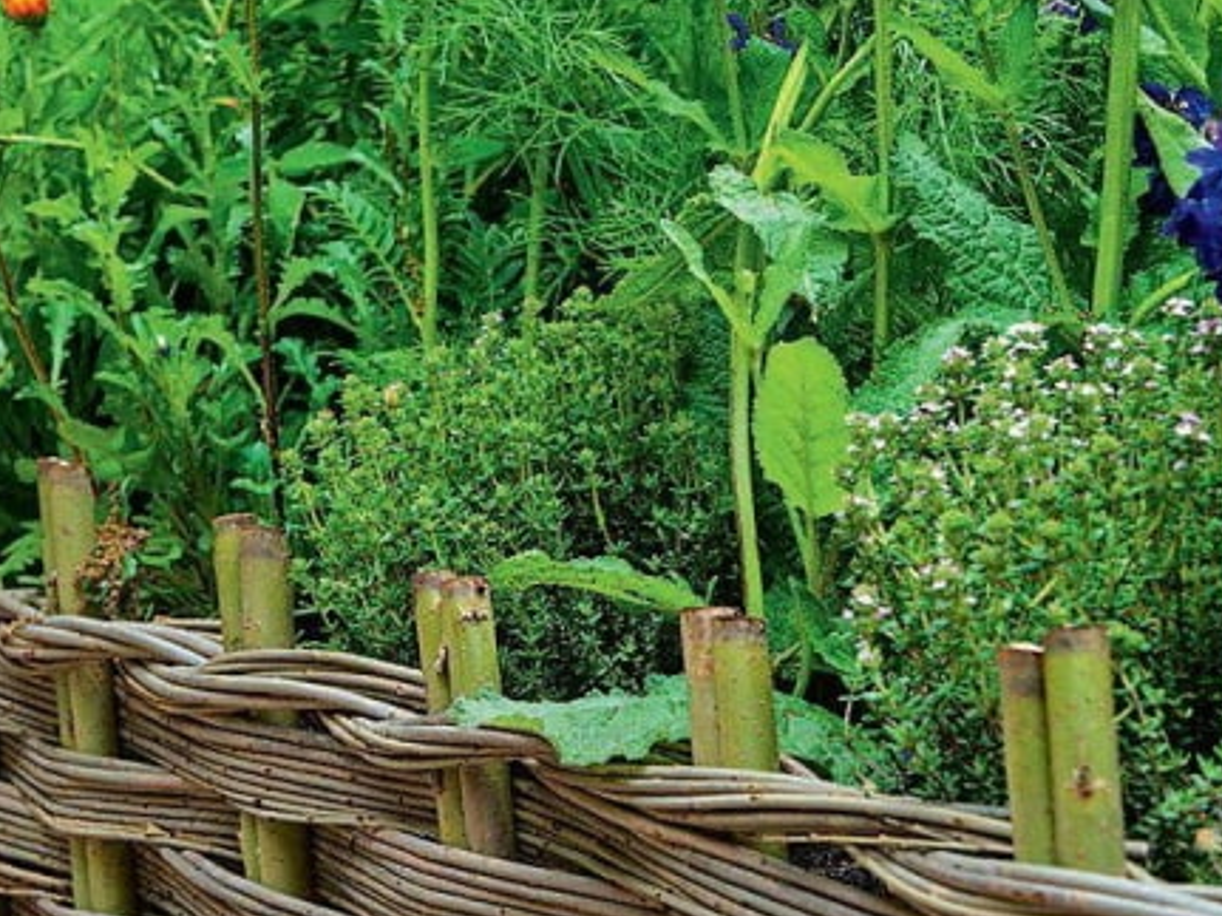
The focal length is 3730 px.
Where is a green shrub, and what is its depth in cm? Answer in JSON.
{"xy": [1149, 560], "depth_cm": 137.0}
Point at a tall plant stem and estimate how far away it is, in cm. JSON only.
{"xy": [256, 117], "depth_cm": 171.1}
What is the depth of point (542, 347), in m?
1.689
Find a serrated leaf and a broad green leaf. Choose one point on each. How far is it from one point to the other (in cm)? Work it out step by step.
Serrated leaf: pixel (596, 579), depth ≈ 149.2 cm
Broad green leaf: pixel (650, 724), depth ≈ 146.3 cm
Difference in the image plane ≈ 5.9 cm
Depth difference = 149.2 - 146.3 = 2.9 cm
Distance = sqrt(difference in the image plane^2 + depth difference^2) = sqrt(5.9^2 + 2.9^2) = 6.6 cm
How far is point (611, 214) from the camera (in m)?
1.718
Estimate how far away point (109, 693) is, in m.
1.763
